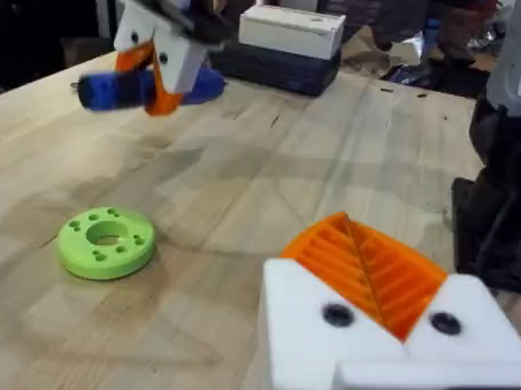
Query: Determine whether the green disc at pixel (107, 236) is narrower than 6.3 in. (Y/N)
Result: Y
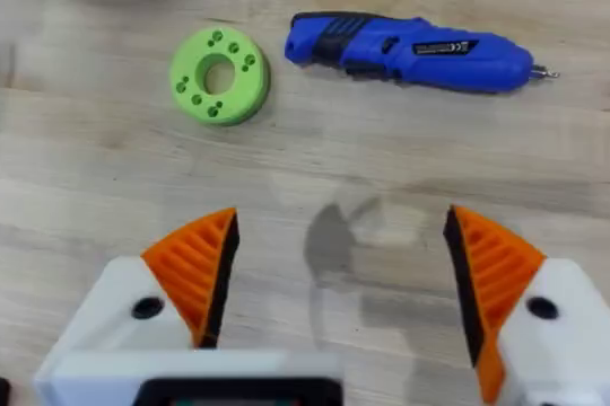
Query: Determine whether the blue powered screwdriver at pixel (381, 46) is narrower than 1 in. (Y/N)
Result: N
